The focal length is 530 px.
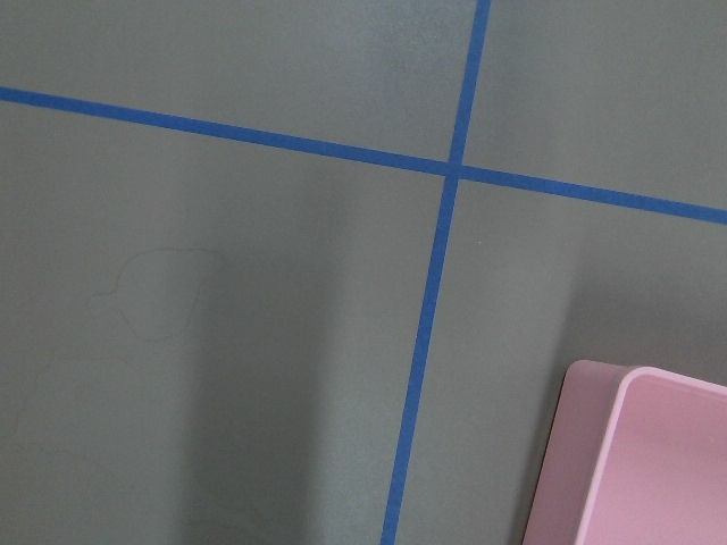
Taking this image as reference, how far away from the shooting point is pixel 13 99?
15.44 inches

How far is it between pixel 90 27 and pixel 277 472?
358 millimetres

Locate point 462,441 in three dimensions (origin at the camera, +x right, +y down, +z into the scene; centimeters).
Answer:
(7.0, 12.2, 37.6)

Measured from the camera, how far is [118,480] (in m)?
0.382

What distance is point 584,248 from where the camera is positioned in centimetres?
37.8

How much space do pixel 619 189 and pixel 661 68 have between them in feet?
0.306

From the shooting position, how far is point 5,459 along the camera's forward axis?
0.385 metres

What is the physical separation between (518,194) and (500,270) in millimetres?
57

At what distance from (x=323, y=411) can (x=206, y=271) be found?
0.133m

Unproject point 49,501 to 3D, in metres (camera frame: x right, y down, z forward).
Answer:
(-0.231, 0.169, 0.383)

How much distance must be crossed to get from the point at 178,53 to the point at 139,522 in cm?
34.6

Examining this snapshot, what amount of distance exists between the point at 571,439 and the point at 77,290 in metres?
0.357

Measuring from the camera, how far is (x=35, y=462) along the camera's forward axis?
1.260 feet

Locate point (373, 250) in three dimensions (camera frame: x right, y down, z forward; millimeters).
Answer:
(6, -15, 382)

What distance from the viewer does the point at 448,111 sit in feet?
1.257

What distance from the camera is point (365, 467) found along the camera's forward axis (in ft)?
1.238

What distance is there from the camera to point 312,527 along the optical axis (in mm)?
377

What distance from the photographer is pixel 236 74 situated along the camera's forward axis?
38.8 cm
